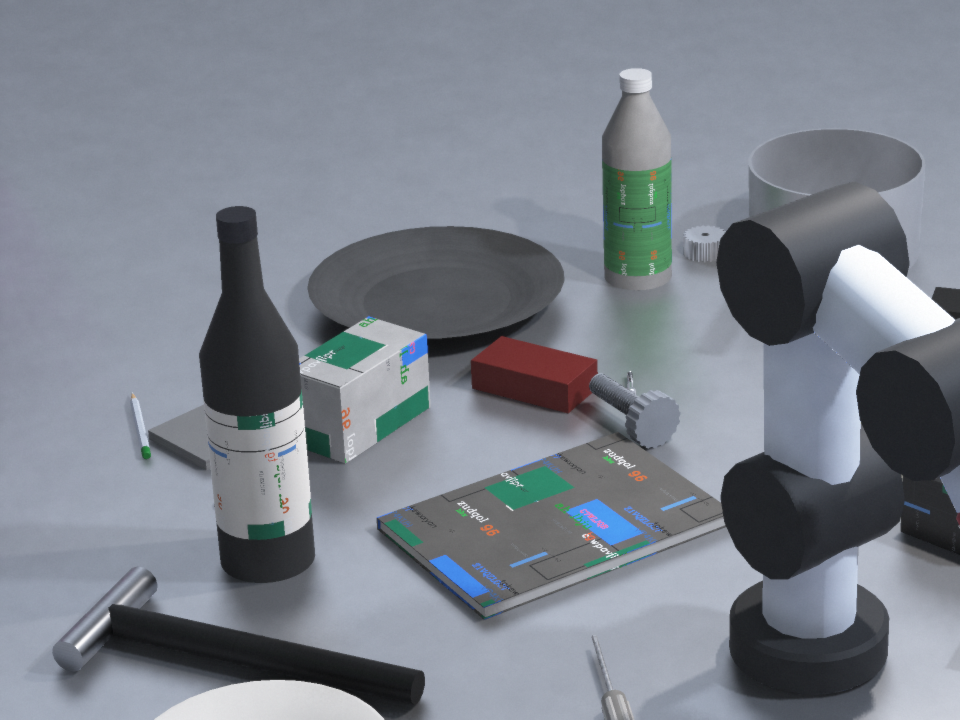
Estimate the distance between the camera and the hammer @ (224, 645). In m, please. Format: JSON -> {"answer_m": 1.9}
As seen in the photo, which lies farther from the camera: the spot at (486, 536) or the gear @ (702, 243)? Format: JSON -> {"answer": "gear @ (702, 243)"}
The spot at (247, 482) nearer to the lens than the spot at (181, 403)? Format: JSON -> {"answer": true}
What's the range from the camera to the plate @ (437, 280) (m)? Format: JSON -> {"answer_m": 2.4}
Please report the distance between the lens and the spot at (383, 316). In m, please. Format: JSON -> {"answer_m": 2.4}
